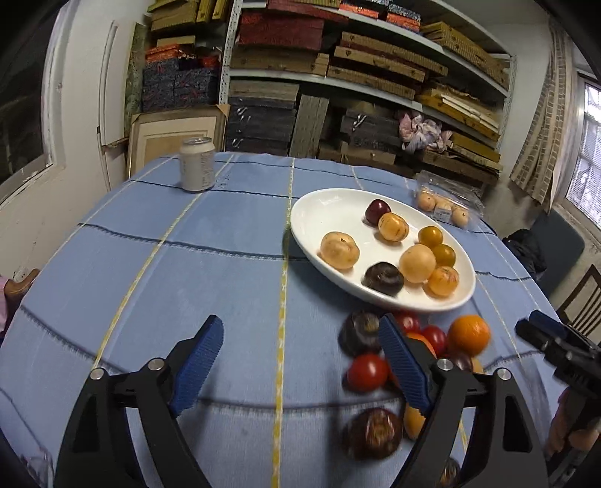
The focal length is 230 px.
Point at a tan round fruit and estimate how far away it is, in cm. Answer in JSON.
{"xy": [339, 249], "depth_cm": 23.1}
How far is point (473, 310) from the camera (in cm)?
23.6
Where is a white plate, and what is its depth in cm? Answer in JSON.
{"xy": [322, 212], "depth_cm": 33.3}
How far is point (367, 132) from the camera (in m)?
1.186
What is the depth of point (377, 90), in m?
1.019
